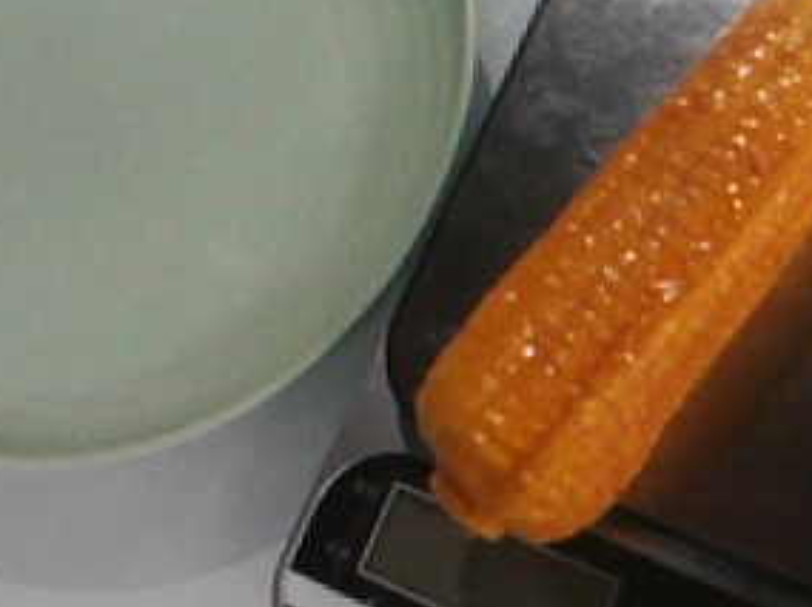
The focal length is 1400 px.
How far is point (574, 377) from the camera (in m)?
0.252
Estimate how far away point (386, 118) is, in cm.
34.8
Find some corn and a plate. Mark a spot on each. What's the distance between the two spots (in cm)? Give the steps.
Corn: at (568, 371), depth ≈ 25.2 cm
Plate: at (103, 106), depth ≈ 37.0 cm
Gap across the image ≈ 13.3 cm
Depth gap = 37.0 − 25.2 = 11.8 cm
Straight-line distance = √(gap across the image² + depth gap²) = √(13.3² + 11.8²) = 17.8 cm
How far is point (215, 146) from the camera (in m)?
0.360
